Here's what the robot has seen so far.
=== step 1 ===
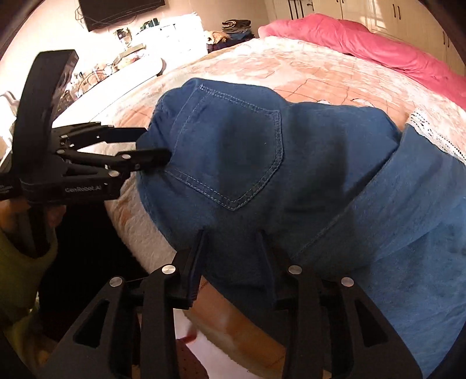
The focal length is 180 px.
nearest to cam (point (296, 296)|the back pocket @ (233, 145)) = point (296, 296)
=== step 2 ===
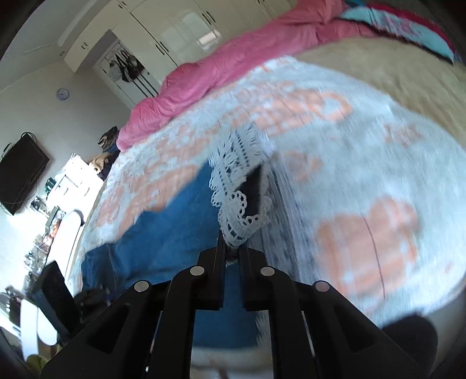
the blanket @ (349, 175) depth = 16.0 cm
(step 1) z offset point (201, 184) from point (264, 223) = 2.4 cm
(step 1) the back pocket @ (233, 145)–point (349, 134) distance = 9.8 cm
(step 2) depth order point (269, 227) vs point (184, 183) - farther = point (184, 183)
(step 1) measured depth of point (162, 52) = 101.7 cm
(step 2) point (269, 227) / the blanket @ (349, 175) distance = 10.4 cm
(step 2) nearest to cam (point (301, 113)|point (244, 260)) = point (244, 260)
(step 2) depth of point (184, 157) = 42.2 cm
